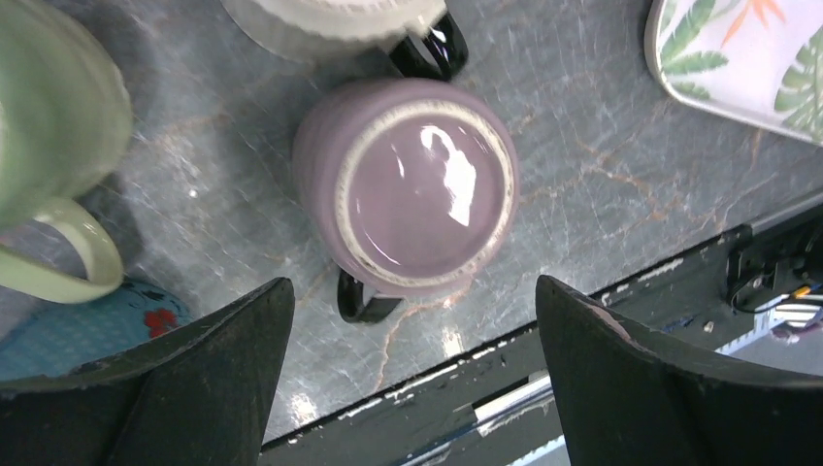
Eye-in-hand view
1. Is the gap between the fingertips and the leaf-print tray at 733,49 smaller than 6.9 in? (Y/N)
N
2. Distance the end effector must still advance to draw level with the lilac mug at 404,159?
1.4 in
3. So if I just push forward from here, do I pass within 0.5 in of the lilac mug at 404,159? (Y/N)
N
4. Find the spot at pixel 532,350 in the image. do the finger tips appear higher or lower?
higher
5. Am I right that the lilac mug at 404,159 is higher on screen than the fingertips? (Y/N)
Y
